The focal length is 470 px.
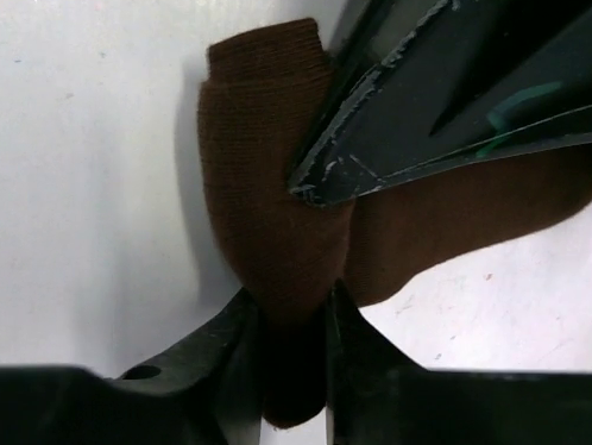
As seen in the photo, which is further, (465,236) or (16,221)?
(465,236)

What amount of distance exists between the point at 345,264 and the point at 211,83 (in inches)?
2.76

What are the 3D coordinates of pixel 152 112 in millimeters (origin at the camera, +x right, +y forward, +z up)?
(-38, 124, 29)

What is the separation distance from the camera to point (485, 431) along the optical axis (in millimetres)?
31

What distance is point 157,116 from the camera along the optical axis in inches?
4.92

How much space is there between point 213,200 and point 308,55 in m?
0.042

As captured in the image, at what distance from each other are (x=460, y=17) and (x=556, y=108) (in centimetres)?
3.8

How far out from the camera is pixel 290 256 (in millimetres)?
122

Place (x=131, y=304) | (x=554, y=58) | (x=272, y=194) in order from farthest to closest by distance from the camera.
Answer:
(x=131, y=304) → (x=272, y=194) → (x=554, y=58)

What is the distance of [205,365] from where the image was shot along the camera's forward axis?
7.8 centimetres

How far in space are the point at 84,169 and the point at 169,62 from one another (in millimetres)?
35

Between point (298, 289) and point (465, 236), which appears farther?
point (465, 236)

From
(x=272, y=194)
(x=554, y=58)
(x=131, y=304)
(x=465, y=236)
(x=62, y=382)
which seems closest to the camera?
(x=62, y=382)

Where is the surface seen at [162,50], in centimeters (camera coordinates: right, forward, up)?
(-3.4, 12.1, 4.4)

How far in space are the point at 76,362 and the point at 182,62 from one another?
0.300 feet

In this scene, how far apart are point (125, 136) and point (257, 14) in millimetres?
48

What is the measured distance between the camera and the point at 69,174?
12.2 centimetres

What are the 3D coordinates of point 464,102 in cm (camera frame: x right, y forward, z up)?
(3.7, 10.1, 2.6)

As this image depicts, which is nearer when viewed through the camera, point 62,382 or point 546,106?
point 62,382

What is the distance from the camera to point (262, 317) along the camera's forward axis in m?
0.122

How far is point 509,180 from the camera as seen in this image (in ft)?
0.551

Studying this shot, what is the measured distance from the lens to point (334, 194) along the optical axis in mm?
117

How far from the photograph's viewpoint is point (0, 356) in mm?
131
